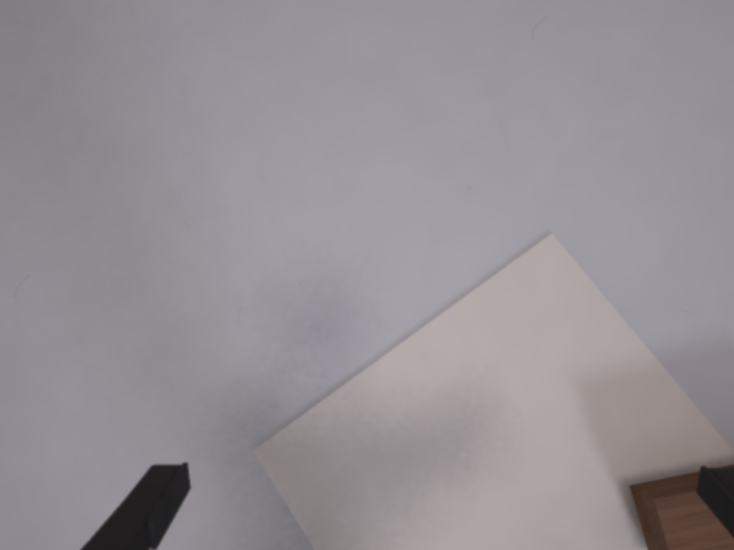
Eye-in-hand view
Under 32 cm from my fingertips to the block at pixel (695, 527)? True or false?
true
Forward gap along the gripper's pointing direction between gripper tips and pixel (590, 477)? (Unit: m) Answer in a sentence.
Projected onto the approach axis, the distance from the fingertips to pixel (590, 477) comes to 0.167 m.
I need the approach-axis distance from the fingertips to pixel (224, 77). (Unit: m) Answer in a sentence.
To be level with pixel (224, 77), the gripper must still advance 0.304 m.
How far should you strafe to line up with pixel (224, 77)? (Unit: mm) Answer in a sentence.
The left/right gap between the gripper fingers and pixel (224, 77) measures 128 mm left.
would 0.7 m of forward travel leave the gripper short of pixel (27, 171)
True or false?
false
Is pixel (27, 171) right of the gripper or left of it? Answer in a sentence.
To grasp pixel (27, 171), the jaws have to slide left.
